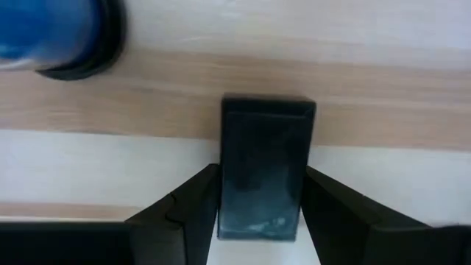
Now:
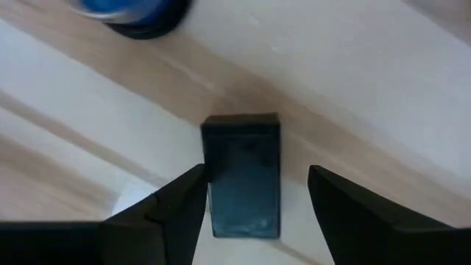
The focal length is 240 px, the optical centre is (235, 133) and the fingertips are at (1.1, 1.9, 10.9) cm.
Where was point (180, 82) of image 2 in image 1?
[160, 100]
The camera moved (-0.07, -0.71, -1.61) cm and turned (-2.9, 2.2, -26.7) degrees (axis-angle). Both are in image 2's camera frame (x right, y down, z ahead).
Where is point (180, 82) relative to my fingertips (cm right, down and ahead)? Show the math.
In image 1: (160, 100)
Lens distortion: small
Corrected for the turn = (160, 100) rotated by (2.9, -2.2, 26.7) degrees = (175, 54)
Parallax in y = 54 - 82 = -28 px
Pixels from centre = 54 - 133 = -79 px
Depth = (focal length · move down - pixels from centre · move ahead) / parallax = (240 · (-0.71) - (-79) · (-1.61)) / (-28) = (-170.4 - 127.19) / (-28) = -297.59 / (-28) = 10.6 cm
Right of the camera = (x - centre x) · depth / focal length = (180 - 235) · 10.6 / 240 = -2.4 cm
Down from the camera = (y - centre y) · depth / focal length = (82 - 133) · 10.6 / 240 = -2.3 cm
Offset = (right, down, depth) - fingertips = (-2.4, -2.3, 10.6) - (1.1, 1.9, 10.9) = (-3.5, -4.2, -0.3) cm
Between the fingers? no
